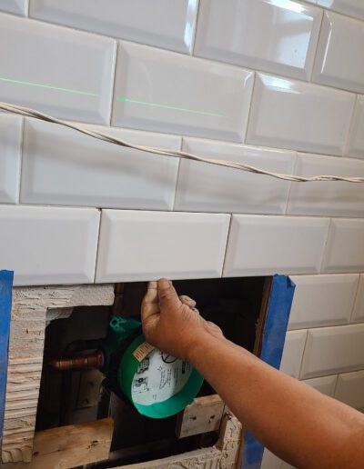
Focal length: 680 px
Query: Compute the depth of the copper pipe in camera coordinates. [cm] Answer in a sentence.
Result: The copper pipe is at a depth of 95.2 cm.
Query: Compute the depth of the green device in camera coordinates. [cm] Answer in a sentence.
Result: The range from the camera to the green device is 94.9 cm.
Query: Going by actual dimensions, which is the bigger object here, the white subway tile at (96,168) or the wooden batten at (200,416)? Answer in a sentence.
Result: Going by longest dimension, the larger of the white subway tile at (96,168) and the wooden batten at (200,416) is the white subway tile.
